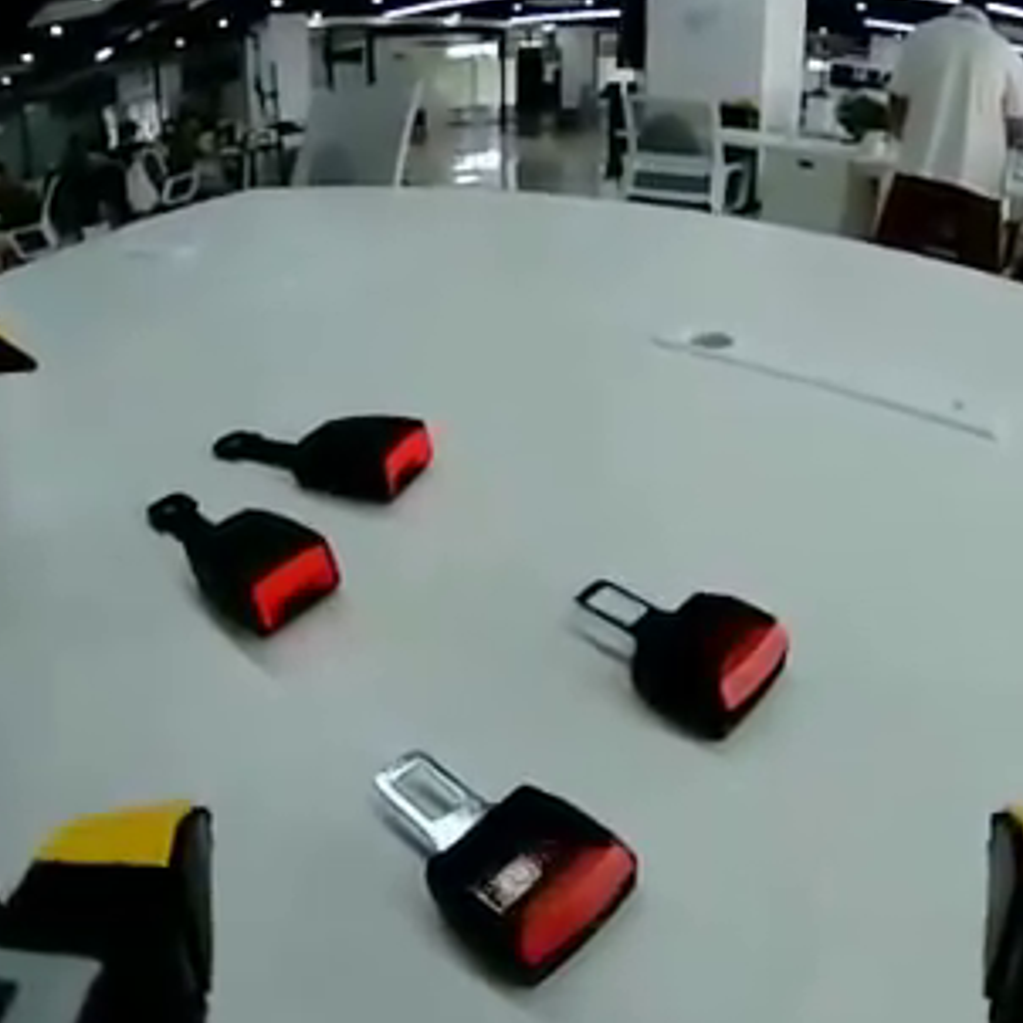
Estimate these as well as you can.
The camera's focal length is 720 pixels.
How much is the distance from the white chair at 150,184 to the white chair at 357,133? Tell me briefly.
Around 4.008 metres, point to point.

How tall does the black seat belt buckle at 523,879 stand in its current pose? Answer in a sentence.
Its top is 0.031 metres up.

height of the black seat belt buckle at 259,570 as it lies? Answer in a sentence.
Its top is 0.032 metres up.

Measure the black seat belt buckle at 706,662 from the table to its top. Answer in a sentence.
It stands 0.029 metres high.

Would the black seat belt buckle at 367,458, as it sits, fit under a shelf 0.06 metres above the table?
Yes.

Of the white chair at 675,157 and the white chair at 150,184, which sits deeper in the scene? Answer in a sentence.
The white chair at 150,184 is more distant.

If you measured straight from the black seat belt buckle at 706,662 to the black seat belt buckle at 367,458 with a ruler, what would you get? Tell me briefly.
Estimated: 0.217 metres.

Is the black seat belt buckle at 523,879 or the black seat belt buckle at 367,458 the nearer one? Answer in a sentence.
I'd say the black seat belt buckle at 523,879.

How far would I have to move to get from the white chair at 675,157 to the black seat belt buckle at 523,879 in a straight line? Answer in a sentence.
My estimate is 3.162 metres.

